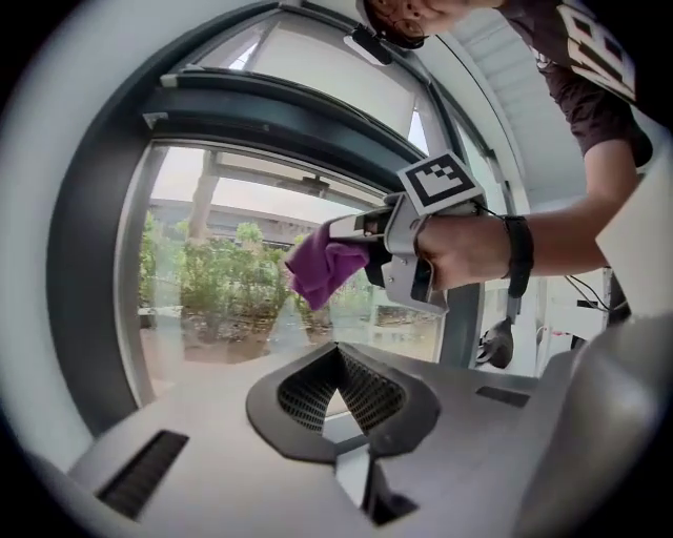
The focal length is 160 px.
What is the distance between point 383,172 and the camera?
304 millimetres

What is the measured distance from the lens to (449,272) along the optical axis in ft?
0.436

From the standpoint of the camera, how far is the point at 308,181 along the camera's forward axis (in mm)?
322

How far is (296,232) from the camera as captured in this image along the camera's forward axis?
0.324 metres

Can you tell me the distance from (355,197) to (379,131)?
6.15 inches

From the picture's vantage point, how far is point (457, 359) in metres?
0.421

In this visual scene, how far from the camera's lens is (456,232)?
12.4 cm

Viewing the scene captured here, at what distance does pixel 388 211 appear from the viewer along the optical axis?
0.535ft

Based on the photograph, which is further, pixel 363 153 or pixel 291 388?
pixel 363 153

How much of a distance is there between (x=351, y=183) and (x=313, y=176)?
0.089m

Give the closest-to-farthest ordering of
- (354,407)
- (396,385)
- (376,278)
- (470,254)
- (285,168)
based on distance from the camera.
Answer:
(396,385), (354,407), (470,254), (376,278), (285,168)

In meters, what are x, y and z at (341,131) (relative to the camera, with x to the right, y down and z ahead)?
(0.010, -0.252, 0.243)

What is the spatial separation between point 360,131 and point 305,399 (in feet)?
1.282

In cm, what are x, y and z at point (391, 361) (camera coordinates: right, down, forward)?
(3.0, 5.1, 7.6)

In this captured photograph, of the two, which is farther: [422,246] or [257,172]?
[257,172]

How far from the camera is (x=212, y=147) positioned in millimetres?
219

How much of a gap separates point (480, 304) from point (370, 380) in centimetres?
54.5

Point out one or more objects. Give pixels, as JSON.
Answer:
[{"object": "cloth", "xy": [320, 267]}, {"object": "glass", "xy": [209, 284]}]
